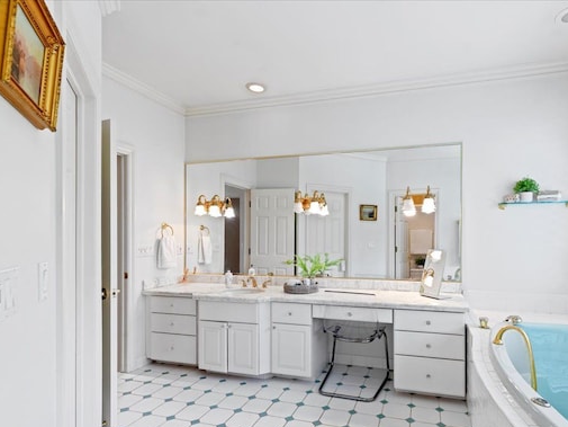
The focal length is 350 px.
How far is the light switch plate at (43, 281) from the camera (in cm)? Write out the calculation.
Opposite edges: (43, 262), (43, 301)
True size: about 11.9 cm
Apparent size = 301 - 262 = 39 px
Distance = focal length * true size / apparent size = 350 * 11.9 / 39 = 106.8 cm
